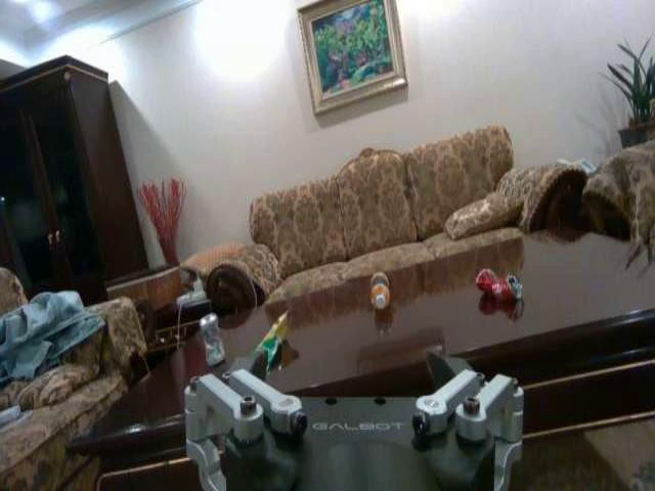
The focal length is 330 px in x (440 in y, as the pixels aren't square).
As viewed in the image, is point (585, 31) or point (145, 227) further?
point (145, 227)

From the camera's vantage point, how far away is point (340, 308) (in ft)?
4.104

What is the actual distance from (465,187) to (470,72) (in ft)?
2.629

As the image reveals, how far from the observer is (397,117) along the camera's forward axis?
279.3cm

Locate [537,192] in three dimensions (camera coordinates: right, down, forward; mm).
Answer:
(1155, -247, 1838)

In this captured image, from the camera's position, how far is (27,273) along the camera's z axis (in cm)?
289.6

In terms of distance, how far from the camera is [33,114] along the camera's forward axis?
8.934 feet

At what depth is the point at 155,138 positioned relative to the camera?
3.067 metres

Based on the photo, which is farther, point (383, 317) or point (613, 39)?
point (613, 39)

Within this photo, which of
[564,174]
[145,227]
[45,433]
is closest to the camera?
[45,433]

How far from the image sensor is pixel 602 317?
73.3cm

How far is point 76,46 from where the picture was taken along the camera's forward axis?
120.52 inches

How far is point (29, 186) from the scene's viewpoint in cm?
280.3

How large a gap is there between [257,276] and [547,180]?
1.768 meters

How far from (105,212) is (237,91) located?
53.28 inches

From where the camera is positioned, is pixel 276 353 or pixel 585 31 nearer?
pixel 276 353

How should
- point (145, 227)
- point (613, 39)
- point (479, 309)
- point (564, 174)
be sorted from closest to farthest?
point (479, 309) → point (564, 174) → point (613, 39) → point (145, 227)

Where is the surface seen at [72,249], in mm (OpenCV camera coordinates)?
(-2197, -20, 2821)

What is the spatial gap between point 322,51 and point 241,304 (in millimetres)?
1726

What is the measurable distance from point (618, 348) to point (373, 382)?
0.552 meters

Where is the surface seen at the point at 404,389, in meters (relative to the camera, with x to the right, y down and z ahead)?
(0.174, 0.240, 0.775)

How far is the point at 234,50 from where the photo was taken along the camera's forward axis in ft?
9.482

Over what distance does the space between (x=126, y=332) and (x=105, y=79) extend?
225.5cm
